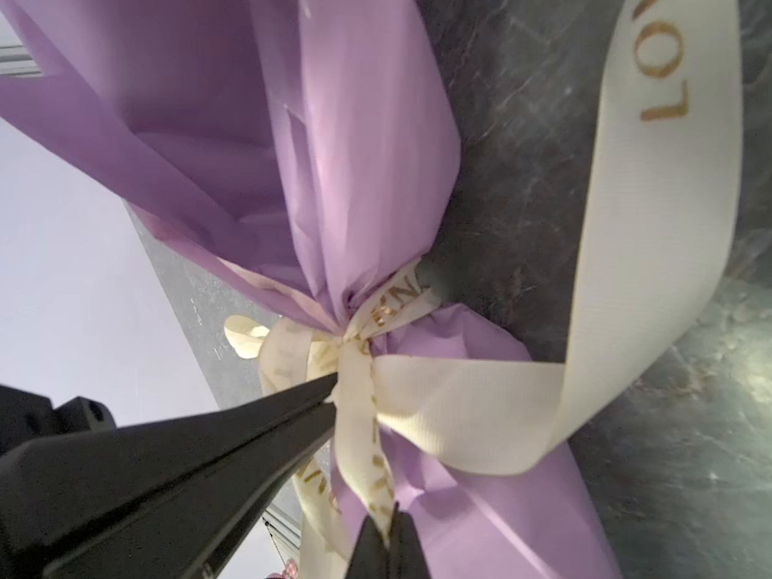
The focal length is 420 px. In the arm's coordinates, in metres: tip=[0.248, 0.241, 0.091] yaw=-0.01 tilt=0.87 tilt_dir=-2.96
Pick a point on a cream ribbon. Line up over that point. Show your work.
Cream ribbon: at (655, 77)
Going straight down, the gripper lands at: (447, 474)
Error right in the image ~ 0.003 m
Error up in the image ~ 0.081 m
Image right, in the arm's axes = (cos(yaw), sin(yaw)) = (cos(-0.01), sin(-0.01)) = (1.000, -0.010)
Image up, in the arm's axes = (-sin(yaw), cos(yaw)) = (0.010, 1.000)
Move = error right * image right + error up * image up = 0.003 * (1.000, -0.010) + 0.081 * (0.010, 1.000) = (0.004, 0.081) m
Target = tip + move = (0.248, 0.241) + (0.004, 0.081) = (0.252, 0.322) m
Distance to move = sqrt(0.004**2 + 0.081**2) = 0.081 m
Lined up before the move (within 0.02 m)? 0.081 >= 0.02, so no
